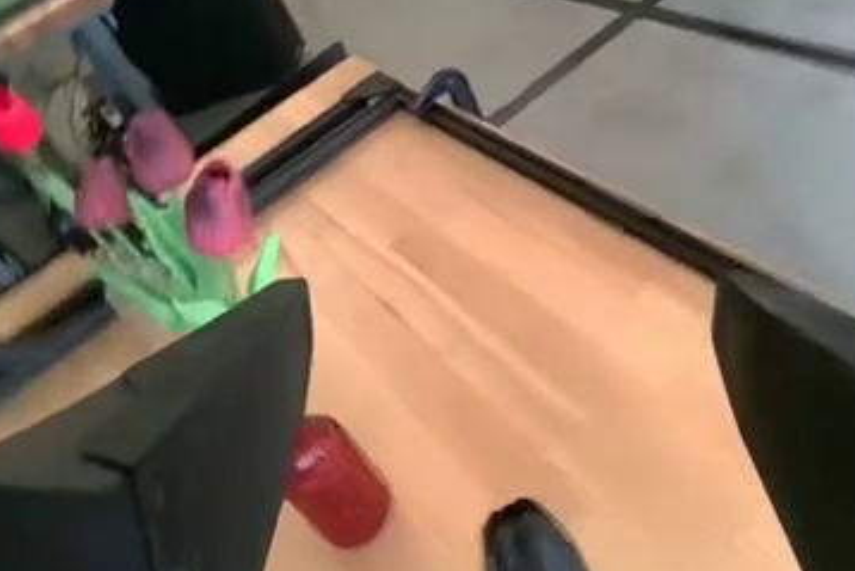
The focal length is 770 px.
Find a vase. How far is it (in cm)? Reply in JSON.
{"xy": [340, 490], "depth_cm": 51.8}
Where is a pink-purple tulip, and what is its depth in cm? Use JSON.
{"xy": [218, 192], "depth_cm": 34.8}
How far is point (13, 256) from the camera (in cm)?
209.4
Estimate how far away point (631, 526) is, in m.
0.493
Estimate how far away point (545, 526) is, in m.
0.239
